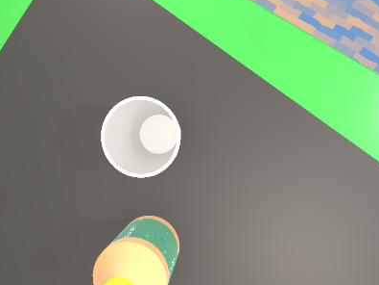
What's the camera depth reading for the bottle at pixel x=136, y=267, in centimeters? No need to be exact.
about 34 cm

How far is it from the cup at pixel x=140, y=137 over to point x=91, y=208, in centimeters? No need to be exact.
about 11 cm

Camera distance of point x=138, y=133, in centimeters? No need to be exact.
about 45 cm

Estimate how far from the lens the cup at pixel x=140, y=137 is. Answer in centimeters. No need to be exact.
about 46 cm

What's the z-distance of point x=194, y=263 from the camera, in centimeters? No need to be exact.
about 46 cm

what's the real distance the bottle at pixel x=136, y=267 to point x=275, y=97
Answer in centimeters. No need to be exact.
about 23 cm

